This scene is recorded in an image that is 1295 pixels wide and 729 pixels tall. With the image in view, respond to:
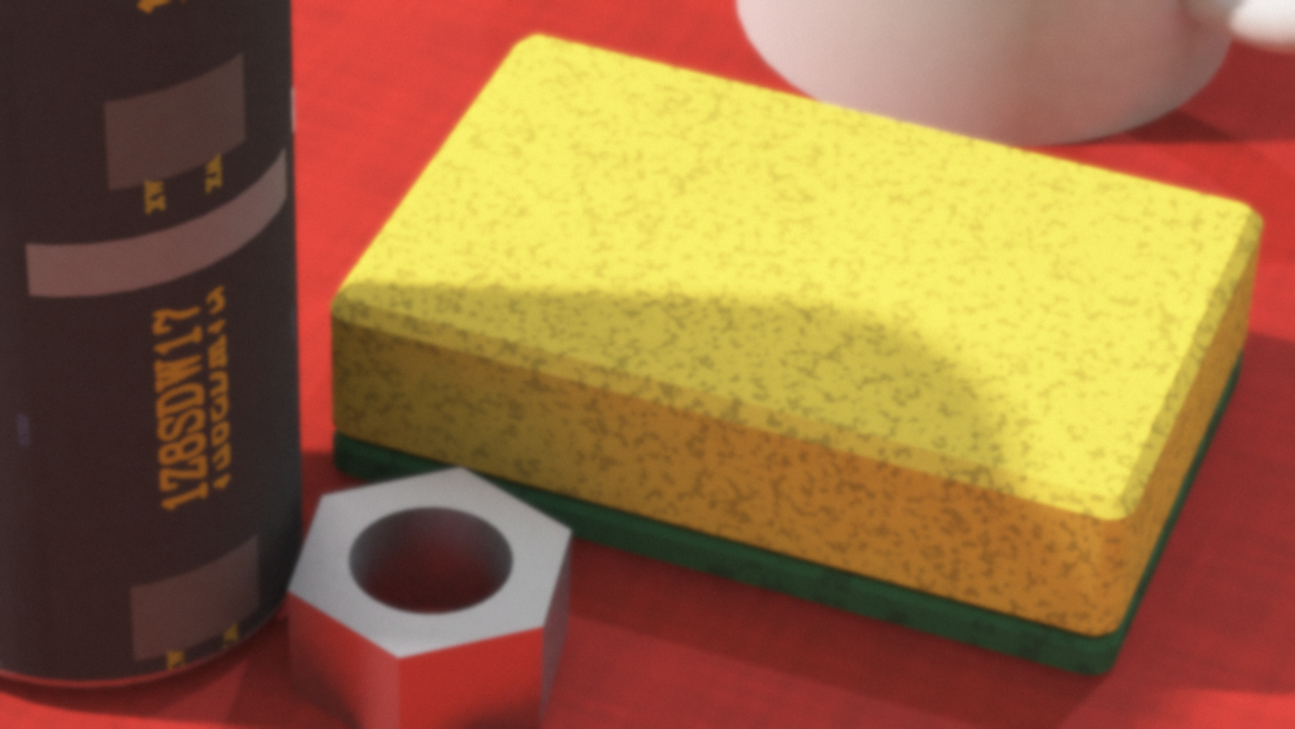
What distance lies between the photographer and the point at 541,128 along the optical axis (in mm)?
596

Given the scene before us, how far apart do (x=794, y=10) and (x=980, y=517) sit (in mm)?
129

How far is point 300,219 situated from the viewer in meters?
0.63

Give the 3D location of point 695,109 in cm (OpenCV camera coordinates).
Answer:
(0.7, -3.5, 60.1)

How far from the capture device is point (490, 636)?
53.2 centimetres

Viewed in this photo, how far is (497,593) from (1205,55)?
0.570 ft

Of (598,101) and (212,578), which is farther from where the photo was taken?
(598,101)

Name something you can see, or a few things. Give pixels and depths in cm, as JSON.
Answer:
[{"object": "nut", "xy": [429, 565], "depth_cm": 55.7}]

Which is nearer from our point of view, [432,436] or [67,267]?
[67,267]

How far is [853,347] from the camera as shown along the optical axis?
0.56 meters

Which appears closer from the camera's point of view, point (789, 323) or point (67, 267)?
point (67, 267)

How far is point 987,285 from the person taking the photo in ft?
1.87

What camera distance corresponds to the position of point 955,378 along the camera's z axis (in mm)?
555

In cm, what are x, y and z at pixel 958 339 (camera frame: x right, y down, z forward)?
(4.0, -0.3, 56.2)

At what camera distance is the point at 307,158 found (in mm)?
638

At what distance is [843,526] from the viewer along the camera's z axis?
0.55 metres

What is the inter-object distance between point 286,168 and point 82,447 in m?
0.04
